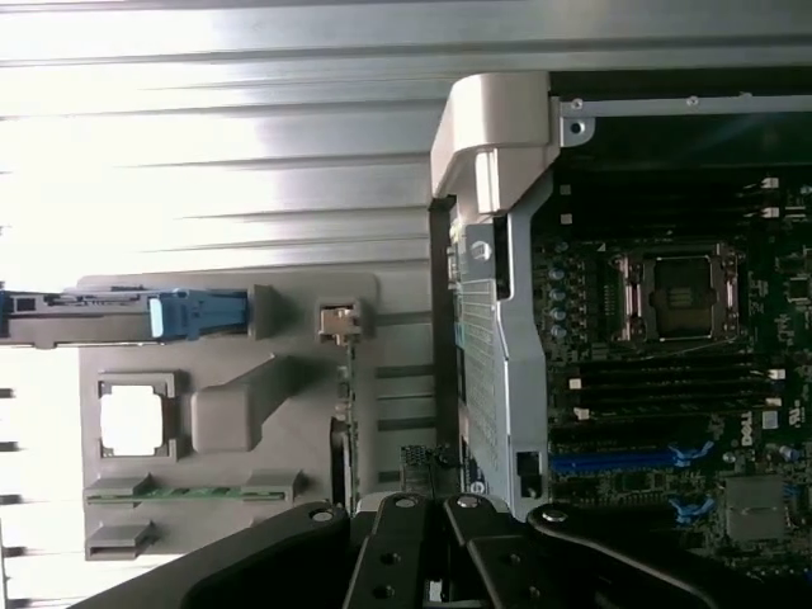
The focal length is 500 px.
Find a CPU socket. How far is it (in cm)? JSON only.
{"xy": [680, 291], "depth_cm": 36.0}
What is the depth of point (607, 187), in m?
0.355
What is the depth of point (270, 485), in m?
0.350
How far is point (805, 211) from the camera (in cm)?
36.3
